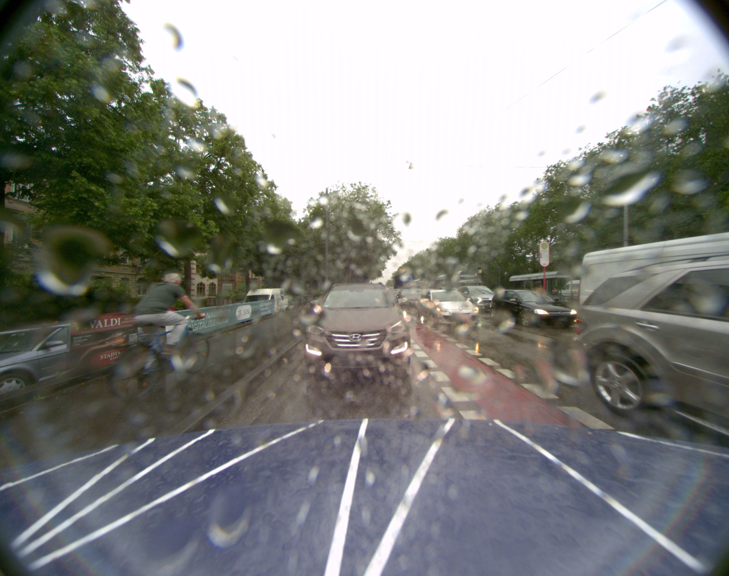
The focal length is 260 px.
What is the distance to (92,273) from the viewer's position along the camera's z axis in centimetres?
2479

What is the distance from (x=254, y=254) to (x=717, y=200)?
4182 cm

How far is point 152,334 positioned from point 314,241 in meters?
33.4

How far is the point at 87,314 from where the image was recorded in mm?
17815

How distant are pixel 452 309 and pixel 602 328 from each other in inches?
248

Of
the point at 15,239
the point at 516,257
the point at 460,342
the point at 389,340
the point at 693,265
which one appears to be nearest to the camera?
the point at 389,340

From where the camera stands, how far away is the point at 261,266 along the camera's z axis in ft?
93.3

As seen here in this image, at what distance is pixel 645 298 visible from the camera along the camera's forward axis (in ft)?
9.22

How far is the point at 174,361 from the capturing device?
3.99m

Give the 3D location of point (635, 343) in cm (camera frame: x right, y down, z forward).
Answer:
(289, 56, 274)

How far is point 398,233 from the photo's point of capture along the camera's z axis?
4270 centimetres

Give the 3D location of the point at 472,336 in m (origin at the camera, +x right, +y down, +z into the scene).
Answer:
(3.67, 1.57, 8.79)

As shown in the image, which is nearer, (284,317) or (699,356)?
(699,356)

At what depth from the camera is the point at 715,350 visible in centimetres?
213

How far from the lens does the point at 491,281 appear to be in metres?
71.1

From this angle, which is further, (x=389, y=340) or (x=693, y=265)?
(x=693, y=265)

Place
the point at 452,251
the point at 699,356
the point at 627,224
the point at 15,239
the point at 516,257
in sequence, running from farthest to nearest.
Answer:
the point at 452,251 → the point at 516,257 → the point at 627,224 → the point at 15,239 → the point at 699,356

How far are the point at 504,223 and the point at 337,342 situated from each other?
172ft

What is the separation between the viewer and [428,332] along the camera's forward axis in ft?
31.3

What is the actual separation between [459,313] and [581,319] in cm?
590

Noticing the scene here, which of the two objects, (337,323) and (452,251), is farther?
(452,251)

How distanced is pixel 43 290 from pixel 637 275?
26.9 meters

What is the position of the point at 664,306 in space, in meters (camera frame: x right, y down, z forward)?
(3.09, 0.16, 2.65)
